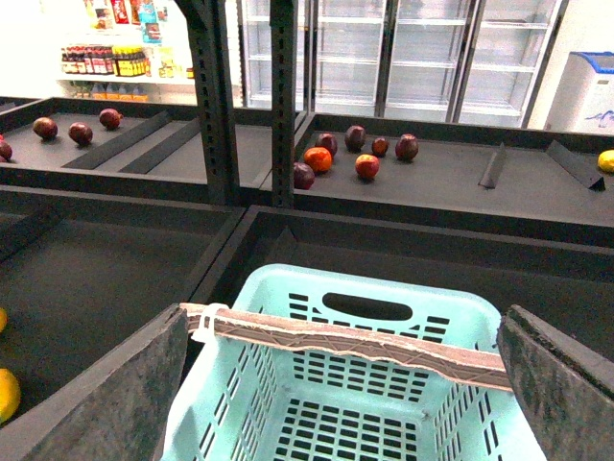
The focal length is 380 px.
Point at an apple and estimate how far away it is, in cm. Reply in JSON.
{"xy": [366, 165], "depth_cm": 116.8}
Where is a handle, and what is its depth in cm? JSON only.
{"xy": [354, 338], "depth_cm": 23.4}
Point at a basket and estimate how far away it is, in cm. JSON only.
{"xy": [370, 384], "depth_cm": 51.8}
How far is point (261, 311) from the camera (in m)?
0.465
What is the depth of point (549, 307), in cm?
70.0
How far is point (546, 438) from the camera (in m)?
0.083
